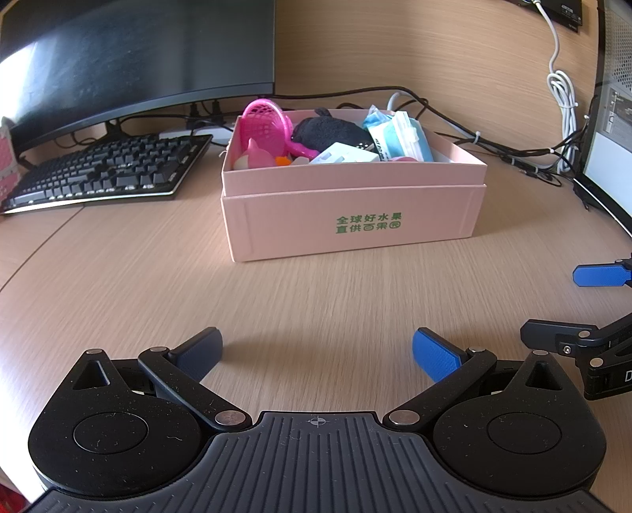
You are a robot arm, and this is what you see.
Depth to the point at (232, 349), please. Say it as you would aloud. six inches
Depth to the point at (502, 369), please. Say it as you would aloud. three inches
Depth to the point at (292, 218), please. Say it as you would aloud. eight inches
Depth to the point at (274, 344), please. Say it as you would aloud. six inches
